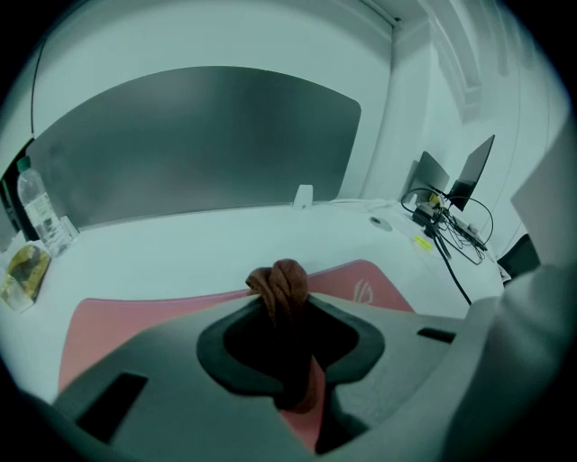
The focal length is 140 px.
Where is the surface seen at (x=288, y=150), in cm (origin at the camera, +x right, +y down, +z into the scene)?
(0.0, -14.4, 22.4)

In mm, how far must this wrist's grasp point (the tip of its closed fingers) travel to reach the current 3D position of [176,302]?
130

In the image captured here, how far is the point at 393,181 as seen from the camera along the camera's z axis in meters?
0.549

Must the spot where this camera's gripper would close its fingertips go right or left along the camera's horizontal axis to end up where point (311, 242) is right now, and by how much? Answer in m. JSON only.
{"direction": "right", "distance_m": 0.030}

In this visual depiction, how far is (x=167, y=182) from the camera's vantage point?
0.589ft

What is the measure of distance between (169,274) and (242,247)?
0.104 metres

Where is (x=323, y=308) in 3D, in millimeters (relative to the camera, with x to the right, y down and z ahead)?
(23, 51, 79)

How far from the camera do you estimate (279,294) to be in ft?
0.308

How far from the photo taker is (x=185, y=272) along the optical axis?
0.142 metres

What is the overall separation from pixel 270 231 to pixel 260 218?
0.041 meters

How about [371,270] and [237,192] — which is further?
[237,192]

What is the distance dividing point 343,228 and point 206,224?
26.4 cm

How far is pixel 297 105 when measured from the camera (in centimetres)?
17.8

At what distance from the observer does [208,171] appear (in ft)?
0.654

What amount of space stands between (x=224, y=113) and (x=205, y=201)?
155mm

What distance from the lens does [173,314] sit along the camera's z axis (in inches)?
3.95

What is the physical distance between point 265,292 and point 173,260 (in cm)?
15.1

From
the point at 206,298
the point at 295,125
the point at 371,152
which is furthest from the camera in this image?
the point at 371,152

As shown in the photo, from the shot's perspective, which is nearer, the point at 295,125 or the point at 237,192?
the point at 295,125

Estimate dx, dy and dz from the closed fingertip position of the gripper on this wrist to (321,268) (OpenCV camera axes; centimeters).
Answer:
(3.7, -0.1, 7.0)

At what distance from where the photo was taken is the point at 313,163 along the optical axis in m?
0.258

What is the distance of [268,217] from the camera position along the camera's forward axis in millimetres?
261

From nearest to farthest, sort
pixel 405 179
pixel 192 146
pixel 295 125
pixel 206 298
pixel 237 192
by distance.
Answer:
1. pixel 206 298
2. pixel 192 146
3. pixel 295 125
4. pixel 237 192
5. pixel 405 179

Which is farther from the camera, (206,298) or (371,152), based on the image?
(371,152)

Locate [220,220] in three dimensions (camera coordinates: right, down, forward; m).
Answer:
(-0.124, -0.017, 0.233)

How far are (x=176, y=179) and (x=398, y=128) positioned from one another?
0.856 metres

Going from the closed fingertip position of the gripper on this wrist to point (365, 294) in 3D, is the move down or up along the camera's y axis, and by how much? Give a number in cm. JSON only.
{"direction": "down", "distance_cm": 2.9}
